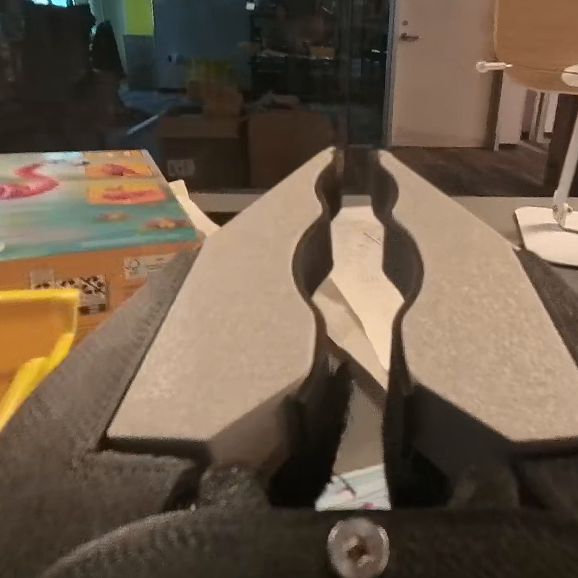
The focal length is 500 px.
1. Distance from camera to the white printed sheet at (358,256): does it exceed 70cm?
No.
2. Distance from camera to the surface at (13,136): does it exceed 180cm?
Yes.
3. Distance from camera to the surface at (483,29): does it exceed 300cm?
Yes.
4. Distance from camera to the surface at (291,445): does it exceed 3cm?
Yes.
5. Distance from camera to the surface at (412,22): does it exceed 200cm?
Yes.
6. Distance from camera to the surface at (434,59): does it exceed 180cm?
Yes.
